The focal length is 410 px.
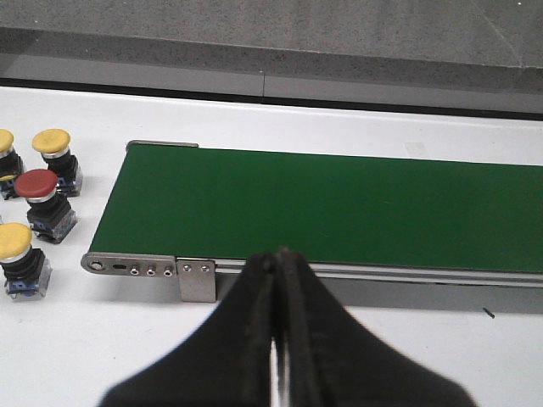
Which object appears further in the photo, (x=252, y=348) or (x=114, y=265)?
(x=114, y=265)

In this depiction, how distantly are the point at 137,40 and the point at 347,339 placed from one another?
23.39 inches

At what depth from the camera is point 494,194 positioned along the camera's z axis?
448 millimetres

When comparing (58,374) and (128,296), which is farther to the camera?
(128,296)

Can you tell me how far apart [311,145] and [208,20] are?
25.2cm

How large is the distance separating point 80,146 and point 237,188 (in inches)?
10.22

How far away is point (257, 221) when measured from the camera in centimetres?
40.0

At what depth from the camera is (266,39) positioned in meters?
0.608

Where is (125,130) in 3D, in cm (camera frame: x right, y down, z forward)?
(-20.5, -7.7, 58.7)

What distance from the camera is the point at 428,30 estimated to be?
0.673 meters

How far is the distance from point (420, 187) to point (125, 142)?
38.5 cm

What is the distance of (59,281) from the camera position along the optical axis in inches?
16.31

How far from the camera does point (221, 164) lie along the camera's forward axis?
454mm

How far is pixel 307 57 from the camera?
1.965 feet

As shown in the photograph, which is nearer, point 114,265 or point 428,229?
point 114,265

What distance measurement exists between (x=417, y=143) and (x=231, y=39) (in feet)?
1.018

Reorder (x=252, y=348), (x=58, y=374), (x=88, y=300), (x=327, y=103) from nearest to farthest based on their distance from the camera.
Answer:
(x=252, y=348)
(x=58, y=374)
(x=88, y=300)
(x=327, y=103)

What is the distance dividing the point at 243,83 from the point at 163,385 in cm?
60.5

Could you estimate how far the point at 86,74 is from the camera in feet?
2.073

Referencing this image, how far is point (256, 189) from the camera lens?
431 mm

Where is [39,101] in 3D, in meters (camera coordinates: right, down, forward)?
(-0.342, -0.123, 0.617)

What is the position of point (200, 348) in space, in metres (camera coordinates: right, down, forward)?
(-0.012, 0.028, 0.072)

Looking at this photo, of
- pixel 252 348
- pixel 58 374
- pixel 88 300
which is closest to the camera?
pixel 252 348
